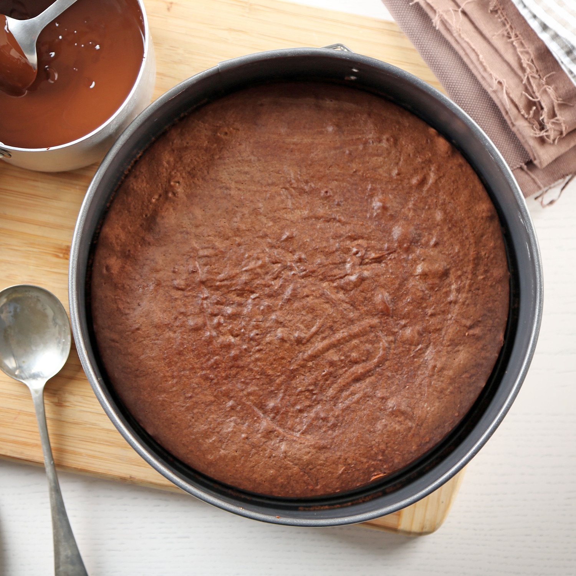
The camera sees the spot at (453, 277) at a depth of 41.3cm.
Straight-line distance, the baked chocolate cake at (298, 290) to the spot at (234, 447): 9.0cm.
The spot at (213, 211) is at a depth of 40.7cm.
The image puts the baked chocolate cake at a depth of 40.7cm.
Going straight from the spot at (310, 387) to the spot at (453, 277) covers 9.7cm.
